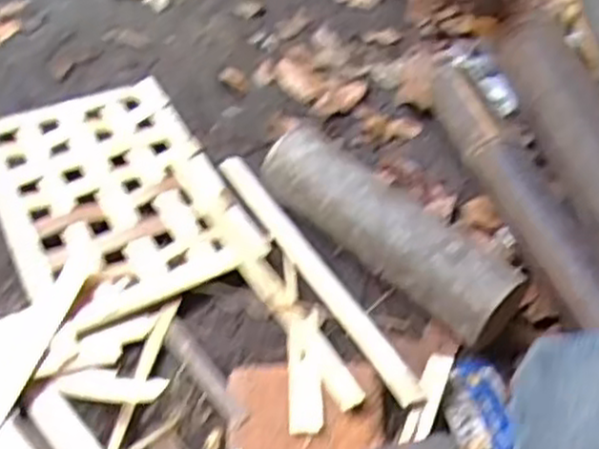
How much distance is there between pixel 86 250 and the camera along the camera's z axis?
0.768 metres

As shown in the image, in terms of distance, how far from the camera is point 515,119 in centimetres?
93.5

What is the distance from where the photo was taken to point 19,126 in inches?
34.92

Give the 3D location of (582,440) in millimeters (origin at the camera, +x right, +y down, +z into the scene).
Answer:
(68, 52, 181)

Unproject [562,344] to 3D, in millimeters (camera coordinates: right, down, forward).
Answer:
(73, 34, 211)

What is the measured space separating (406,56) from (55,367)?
612 mm

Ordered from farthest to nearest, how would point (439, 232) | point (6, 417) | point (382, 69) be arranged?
point (382, 69) > point (439, 232) > point (6, 417)

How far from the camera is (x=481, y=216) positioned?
0.844 meters

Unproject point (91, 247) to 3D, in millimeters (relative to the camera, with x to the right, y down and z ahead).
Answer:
(-211, 23, 772)

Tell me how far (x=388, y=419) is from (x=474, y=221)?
0.925 feet

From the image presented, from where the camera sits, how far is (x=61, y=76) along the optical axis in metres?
1.008

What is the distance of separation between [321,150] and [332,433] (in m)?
0.301

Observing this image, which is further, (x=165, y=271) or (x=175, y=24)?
(x=175, y=24)

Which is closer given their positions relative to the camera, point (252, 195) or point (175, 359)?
point (175, 359)

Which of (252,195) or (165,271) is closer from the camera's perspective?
(165,271)

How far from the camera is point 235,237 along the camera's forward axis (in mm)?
783

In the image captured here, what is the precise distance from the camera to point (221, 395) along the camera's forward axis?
2.152 ft

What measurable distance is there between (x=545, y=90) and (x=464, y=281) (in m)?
0.356

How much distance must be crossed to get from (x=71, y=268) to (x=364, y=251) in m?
0.289

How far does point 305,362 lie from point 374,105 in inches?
16.55

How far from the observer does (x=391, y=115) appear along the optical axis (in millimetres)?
961

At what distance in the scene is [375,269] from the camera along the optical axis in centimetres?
75.3

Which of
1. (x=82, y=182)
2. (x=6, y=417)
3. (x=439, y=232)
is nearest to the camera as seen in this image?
(x=6, y=417)
